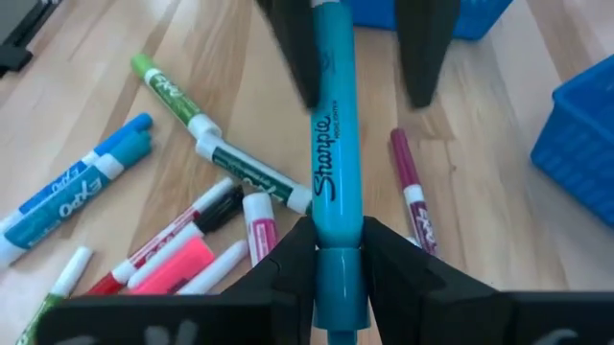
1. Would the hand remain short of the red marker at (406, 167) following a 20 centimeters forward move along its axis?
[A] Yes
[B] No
[B] No
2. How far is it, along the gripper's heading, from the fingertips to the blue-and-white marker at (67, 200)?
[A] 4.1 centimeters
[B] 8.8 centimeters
[B] 8.8 centimeters
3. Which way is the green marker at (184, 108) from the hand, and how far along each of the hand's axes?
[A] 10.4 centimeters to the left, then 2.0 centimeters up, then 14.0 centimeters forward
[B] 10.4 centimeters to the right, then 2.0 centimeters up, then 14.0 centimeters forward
[A] 10.4 centimeters to the left, then 2.0 centimeters up, then 14.0 centimeters forward
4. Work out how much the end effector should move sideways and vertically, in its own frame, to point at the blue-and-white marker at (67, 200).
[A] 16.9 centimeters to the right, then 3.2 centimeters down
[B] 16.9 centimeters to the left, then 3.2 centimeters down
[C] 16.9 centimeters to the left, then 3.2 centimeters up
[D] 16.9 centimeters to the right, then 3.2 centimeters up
[B] 16.9 centimeters to the left, then 3.2 centimeters down
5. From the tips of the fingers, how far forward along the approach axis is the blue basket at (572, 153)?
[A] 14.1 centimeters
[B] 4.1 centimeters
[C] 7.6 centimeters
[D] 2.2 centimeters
[C] 7.6 centimeters
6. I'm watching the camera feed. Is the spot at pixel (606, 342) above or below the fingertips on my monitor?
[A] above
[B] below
[B] below
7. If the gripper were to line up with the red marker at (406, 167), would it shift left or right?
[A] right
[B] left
[A] right
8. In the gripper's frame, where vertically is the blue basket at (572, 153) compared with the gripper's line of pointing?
0.4 centimeters up
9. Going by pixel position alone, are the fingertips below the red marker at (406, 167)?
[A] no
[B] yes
[B] yes
